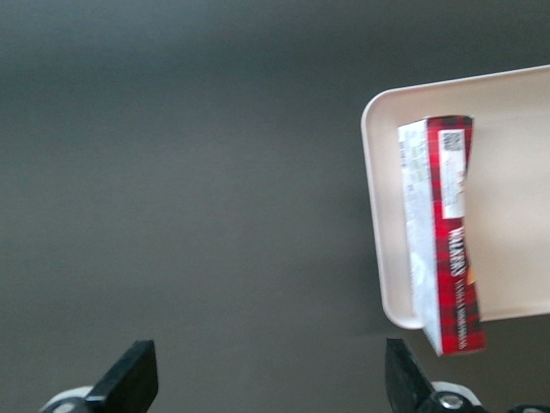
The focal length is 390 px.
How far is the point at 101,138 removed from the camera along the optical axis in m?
0.46

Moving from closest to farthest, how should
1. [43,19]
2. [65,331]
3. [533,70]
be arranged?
[533,70] → [43,19] → [65,331]

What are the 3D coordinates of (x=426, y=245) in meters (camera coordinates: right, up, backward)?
(0.144, -0.036, -0.363)

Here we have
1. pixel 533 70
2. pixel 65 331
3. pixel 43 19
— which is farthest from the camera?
pixel 65 331

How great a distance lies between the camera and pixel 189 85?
438 mm

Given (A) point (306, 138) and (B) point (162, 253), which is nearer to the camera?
(A) point (306, 138)

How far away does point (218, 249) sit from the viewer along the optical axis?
0.45 metres

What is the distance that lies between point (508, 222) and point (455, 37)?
20.6 centimetres

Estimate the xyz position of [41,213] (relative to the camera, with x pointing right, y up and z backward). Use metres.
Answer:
(-0.273, -0.009, -0.473)

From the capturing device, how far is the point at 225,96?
43.5 cm

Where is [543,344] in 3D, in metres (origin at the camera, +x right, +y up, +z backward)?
(0.306, -0.157, -0.425)

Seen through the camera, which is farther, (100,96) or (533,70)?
(100,96)

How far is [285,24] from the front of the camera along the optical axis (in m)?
0.42

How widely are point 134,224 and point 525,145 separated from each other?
441mm

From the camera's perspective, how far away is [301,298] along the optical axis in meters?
0.45

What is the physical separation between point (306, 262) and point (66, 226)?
0.28 meters

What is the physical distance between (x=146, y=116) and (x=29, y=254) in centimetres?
21.9

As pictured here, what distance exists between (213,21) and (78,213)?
0.27 metres

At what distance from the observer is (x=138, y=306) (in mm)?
473

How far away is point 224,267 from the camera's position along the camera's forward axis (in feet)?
1.50

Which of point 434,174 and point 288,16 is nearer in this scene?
point 434,174

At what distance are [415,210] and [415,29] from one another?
0.19 meters

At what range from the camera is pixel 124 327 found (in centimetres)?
47.8
